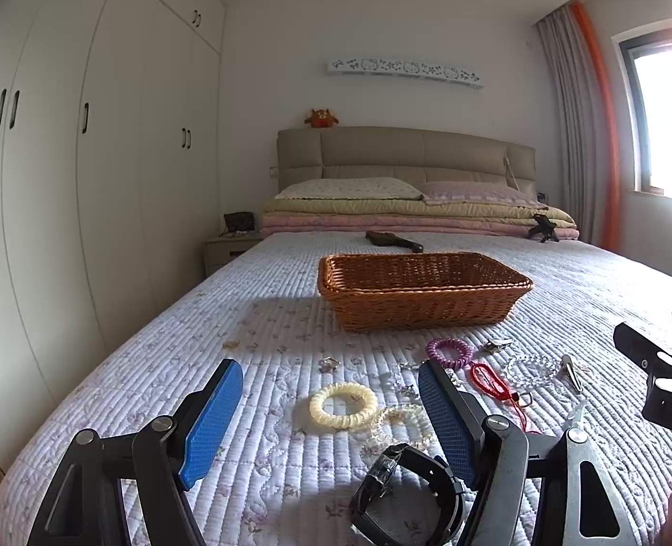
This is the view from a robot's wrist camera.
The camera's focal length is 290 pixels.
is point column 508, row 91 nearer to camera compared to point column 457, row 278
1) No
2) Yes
1
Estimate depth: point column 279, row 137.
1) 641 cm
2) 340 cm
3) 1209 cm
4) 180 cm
4
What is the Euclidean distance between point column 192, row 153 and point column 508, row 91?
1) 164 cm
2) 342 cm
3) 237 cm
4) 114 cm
3
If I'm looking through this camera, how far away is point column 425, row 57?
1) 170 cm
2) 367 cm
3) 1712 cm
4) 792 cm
1
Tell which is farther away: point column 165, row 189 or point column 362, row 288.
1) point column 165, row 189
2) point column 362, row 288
1
